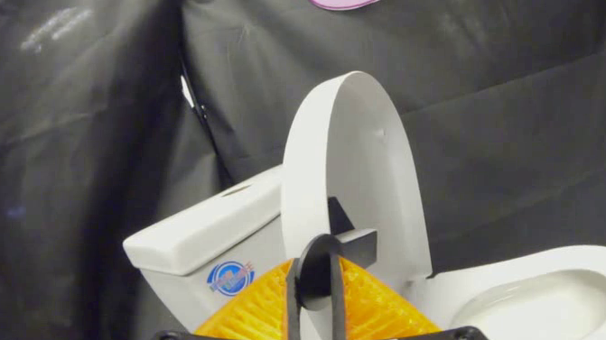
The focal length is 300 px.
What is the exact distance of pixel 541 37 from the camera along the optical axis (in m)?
0.482

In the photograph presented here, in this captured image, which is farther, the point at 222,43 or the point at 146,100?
the point at 222,43

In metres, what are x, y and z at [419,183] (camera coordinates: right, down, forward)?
(0.266, 0.039, 0.642)

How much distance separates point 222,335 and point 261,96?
0.645 meters

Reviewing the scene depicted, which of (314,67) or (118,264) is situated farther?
(314,67)

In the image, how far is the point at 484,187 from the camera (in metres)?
0.613

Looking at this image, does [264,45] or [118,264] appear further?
[264,45]

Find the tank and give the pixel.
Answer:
(207, 230)

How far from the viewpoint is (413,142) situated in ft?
2.052

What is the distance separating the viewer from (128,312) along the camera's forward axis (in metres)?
0.348

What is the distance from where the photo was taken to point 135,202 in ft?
1.455

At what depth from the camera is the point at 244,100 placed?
0.672 metres

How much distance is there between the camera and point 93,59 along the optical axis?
39.4cm

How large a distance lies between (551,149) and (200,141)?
0.860m

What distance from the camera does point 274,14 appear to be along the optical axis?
2.026 ft

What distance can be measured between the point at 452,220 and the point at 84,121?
0.793 m

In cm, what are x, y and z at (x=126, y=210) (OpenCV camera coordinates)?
(-28.9, 8.2, 42.2)

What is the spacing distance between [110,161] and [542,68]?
3.103ft

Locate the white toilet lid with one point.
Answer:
(360, 163)
